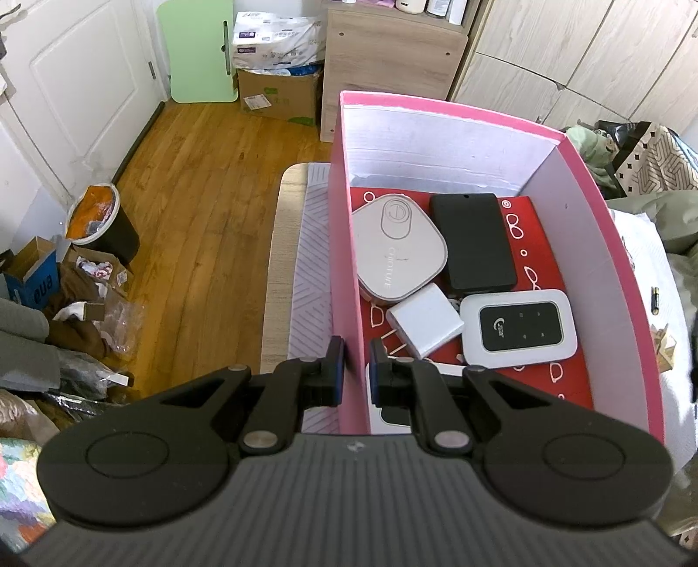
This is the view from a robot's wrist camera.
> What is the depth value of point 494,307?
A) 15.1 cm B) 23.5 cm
B)
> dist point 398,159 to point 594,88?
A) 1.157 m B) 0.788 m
A)
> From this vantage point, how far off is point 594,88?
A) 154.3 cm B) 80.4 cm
B)
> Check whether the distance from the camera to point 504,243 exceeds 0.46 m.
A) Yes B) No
B)
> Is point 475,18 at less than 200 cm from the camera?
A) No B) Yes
B)
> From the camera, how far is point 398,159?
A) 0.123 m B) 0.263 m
B)
